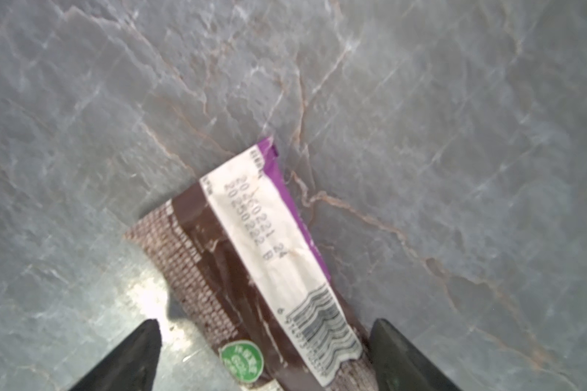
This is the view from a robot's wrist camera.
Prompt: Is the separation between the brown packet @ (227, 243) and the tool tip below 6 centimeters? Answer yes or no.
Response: Yes.

